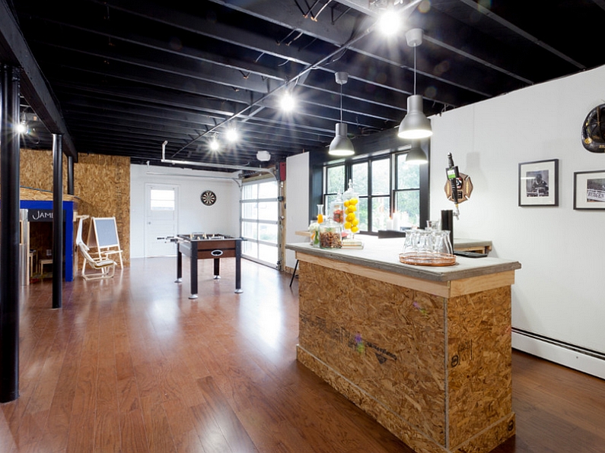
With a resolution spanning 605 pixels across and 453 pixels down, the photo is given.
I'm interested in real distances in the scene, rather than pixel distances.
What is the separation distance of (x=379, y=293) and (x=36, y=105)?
3754mm

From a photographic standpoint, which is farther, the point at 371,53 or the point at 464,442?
the point at 371,53

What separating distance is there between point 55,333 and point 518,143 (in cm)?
512

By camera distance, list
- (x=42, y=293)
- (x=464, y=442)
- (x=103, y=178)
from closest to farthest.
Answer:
(x=464, y=442)
(x=42, y=293)
(x=103, y=178)

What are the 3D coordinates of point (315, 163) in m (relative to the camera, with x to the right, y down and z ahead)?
(0.27, -1.25, 6.91)

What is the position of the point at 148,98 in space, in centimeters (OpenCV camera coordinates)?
(-173, -145, 398)

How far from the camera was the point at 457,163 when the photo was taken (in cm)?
393

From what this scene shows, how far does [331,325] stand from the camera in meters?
2.60

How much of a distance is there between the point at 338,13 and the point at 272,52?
24.0 inches

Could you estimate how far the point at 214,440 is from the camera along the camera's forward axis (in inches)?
78.1

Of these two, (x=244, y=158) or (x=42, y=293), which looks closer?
(x=42, y=293)

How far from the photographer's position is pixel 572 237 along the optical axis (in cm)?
290

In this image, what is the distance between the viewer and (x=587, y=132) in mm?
2762

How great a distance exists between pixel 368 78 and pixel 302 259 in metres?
1.89

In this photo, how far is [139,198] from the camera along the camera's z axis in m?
9.87

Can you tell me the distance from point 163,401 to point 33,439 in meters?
0.70

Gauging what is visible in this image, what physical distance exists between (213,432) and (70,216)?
589cm

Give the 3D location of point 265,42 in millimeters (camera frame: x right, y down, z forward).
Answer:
(-300, -1499, 2838)

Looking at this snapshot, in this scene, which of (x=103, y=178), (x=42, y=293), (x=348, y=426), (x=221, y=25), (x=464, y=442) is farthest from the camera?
(x=103, y=178)

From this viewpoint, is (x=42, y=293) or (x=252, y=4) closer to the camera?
(x=252, y=4)

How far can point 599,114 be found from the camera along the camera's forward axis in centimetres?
266

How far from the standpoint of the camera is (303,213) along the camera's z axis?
283 inches

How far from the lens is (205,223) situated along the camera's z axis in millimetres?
10894
